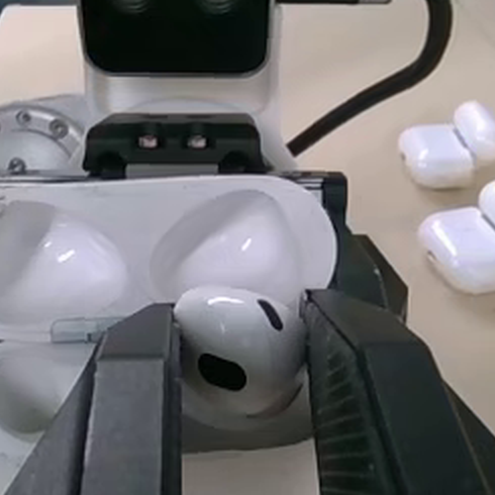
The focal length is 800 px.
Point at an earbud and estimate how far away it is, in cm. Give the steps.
Location: (243, 340)
Opposite edges: (239, 289), (239, 413)
Size in the image = 413 − 289 = 124 px
Real size ≈ 1.6 cm
Distance = focal length × real size / size in the image = 800 × 1.6 / 124 = 10.3 cm
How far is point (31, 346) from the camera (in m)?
0.12
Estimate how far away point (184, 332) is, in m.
0.10
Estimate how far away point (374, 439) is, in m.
0.07
